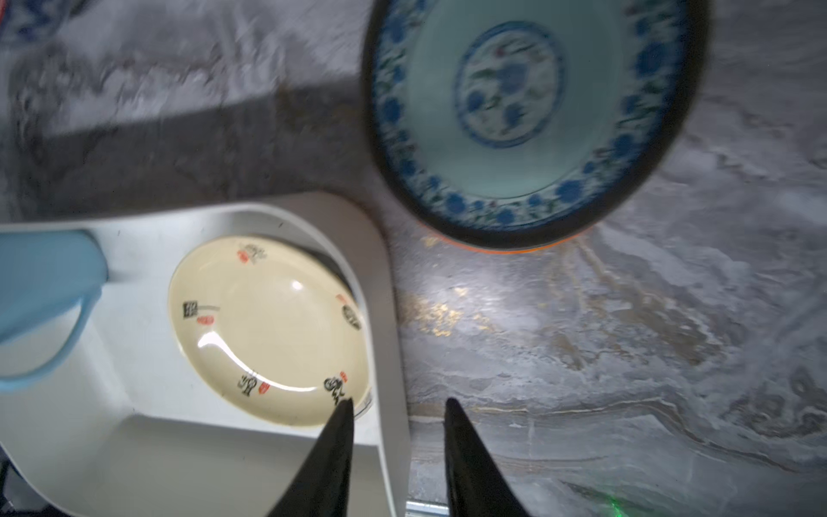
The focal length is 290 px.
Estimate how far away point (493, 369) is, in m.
0.213
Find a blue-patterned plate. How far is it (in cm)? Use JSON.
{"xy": [515, 113], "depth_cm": 15.5}
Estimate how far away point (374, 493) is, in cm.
24.3
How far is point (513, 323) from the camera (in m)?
0.199
